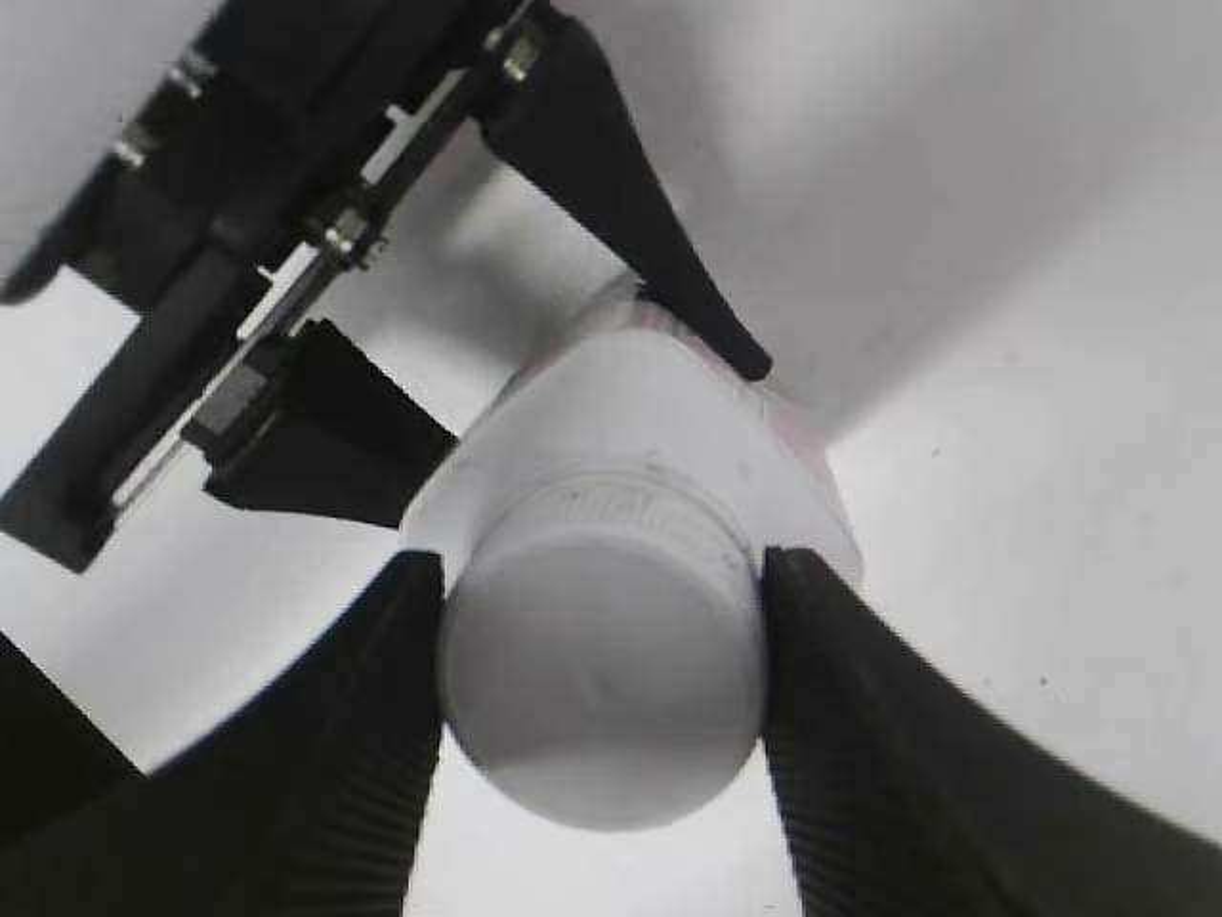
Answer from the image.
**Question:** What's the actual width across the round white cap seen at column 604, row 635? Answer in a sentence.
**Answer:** The round white cap seen at column 604, row 635 measures 4 centimetres across.

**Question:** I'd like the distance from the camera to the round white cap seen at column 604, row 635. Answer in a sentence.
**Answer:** The round white cap seen at column 604, row 635 has a depth from the camera of 11 centimetres.

